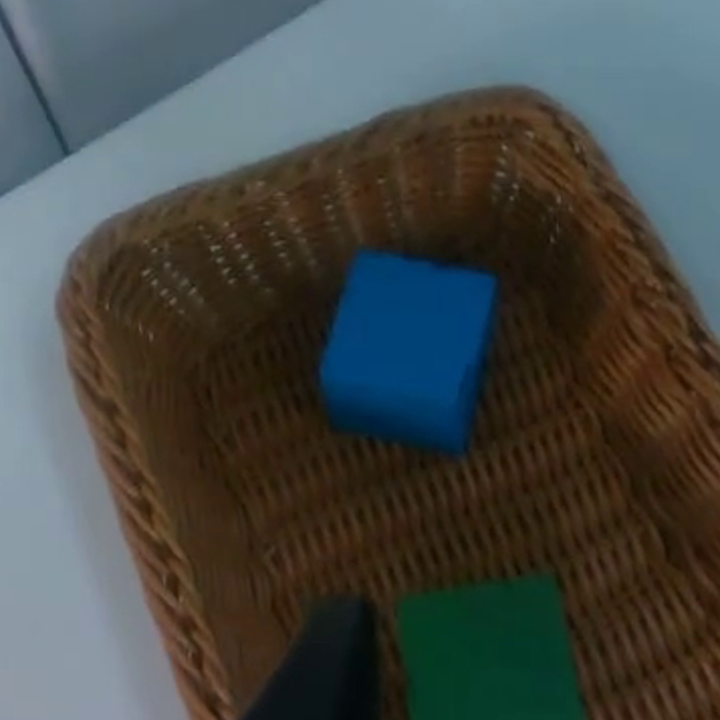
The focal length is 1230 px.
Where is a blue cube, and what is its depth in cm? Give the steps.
Position in the image: (408, 345)
Endpoints: (384, 441), (426, 258)
Size in pixels = √((426 − 384)² + (441 − 258)²) = 188 px
Physical size ≈ 6.8 cm
Distance = focal length × physical size ÷ size in pixels = 1230 × 6.8 ÷ 188 = 44.5 cm
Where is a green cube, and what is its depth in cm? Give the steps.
Position in the image: (493, 672)
Endpoints: (405, 692), (575, 667)
Size in pixels = √((575 − 405)² + (692 − 667)²) = 172 px
Physical size ≈ 4.9 cm
Distance = focal length × physical size ÷ size in pixels = 1230 × 4.9 ÷ 172 = 35.0 cm
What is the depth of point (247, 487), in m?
0.441
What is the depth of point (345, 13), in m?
0.550
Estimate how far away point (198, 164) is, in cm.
51.5
